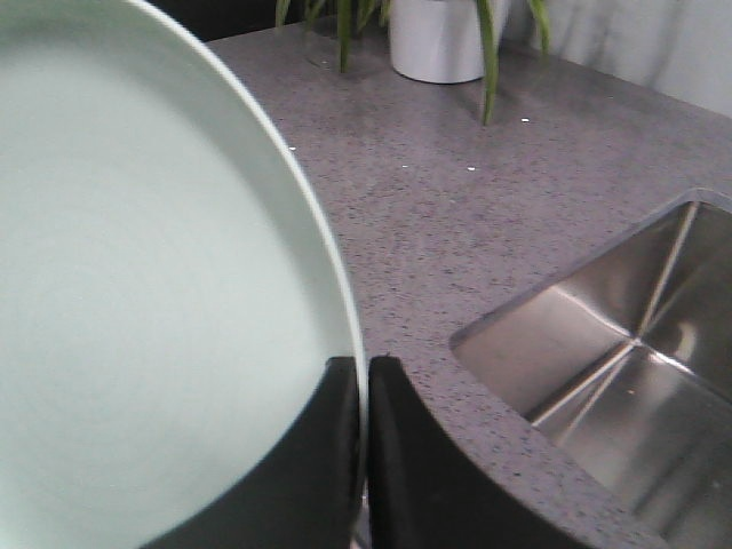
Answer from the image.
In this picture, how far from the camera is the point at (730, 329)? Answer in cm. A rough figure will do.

58

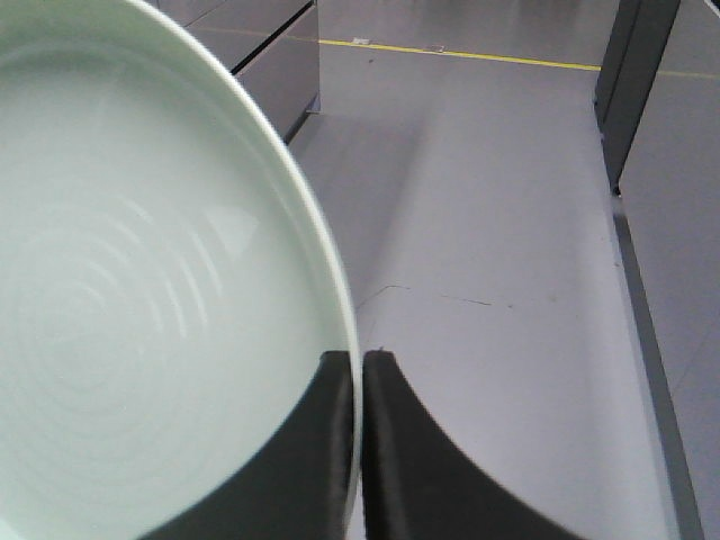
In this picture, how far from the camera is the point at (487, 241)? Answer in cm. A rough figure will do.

185

